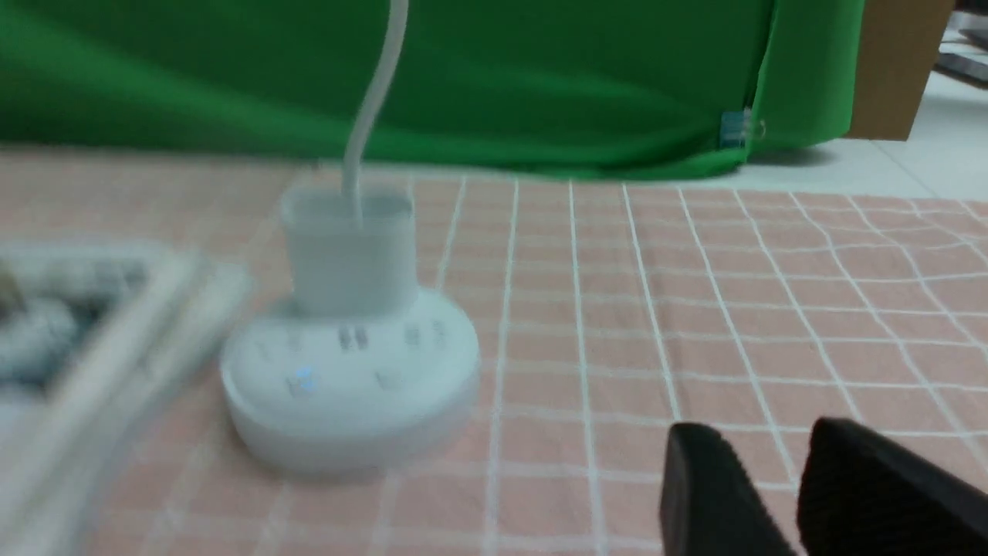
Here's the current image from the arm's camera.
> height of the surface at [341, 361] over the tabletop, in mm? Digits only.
29
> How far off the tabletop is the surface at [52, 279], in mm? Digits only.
39
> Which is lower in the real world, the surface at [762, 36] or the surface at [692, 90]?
surface at [692, 90]
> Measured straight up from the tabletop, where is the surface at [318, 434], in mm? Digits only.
23
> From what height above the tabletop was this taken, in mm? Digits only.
257
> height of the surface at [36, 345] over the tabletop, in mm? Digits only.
36
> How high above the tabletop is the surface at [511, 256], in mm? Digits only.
0
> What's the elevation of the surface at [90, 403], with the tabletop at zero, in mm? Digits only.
21
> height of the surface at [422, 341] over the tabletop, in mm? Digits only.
30
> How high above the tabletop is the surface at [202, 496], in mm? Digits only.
0
